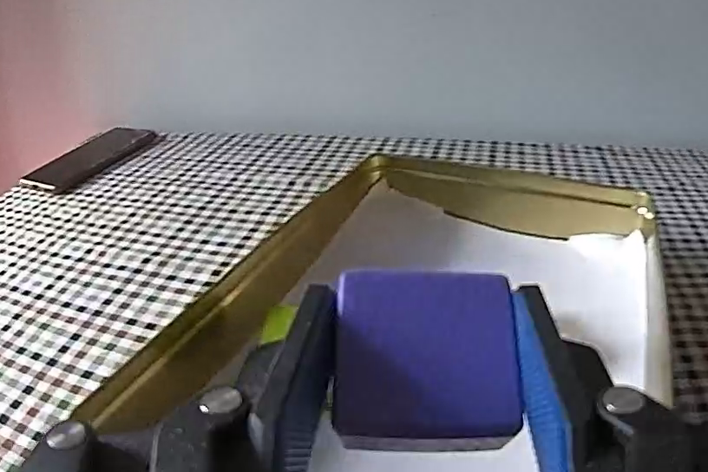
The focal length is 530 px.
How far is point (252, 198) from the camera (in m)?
0.416
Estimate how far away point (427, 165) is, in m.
0.363
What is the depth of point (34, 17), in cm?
55.1
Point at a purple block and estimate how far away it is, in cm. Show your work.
Position in the image: (425, 342)
Edges: (336, 359), (516, 361)
Size in pixels = sqrt((516 - 336)**2 + (361 - 359)**2) = 180 px
Actual size ~ 3.6 cm
Depth = focal length * actual size / size in pixels = 530 * 3.6 / 180 = 10.6 cm
